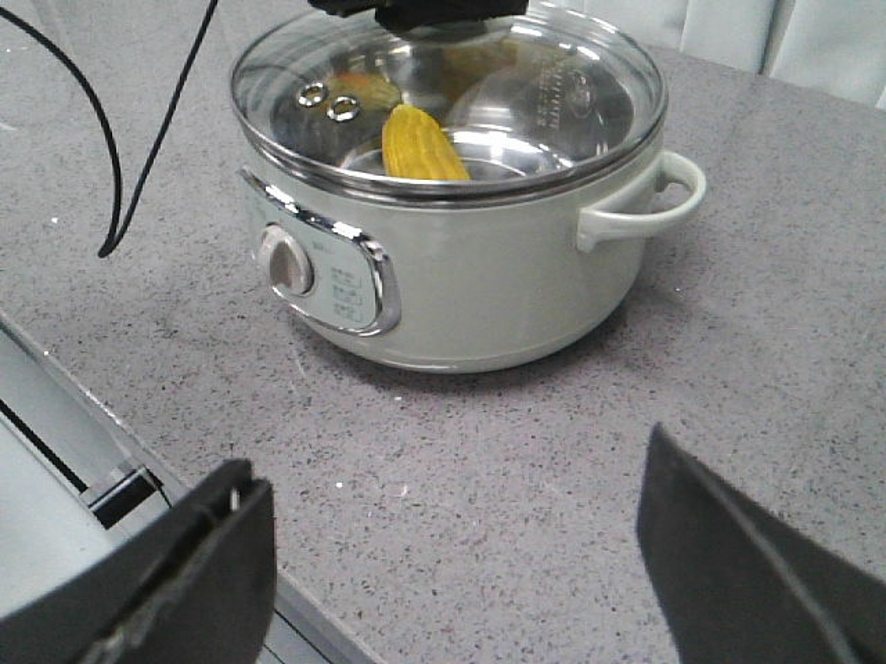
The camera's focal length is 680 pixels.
(1) If a cursor that belongs on the pot handle @ column 601, row 224 sat on the corn @ column 417, row 148 instead, which way would it be off, left or right?
Solution: left
(2) If the photo is rotated 180 degrees, on which side of the corn @ column 417, row 148 does the pot handle @ column 601, row 224 appear, left or right?
Solution: left
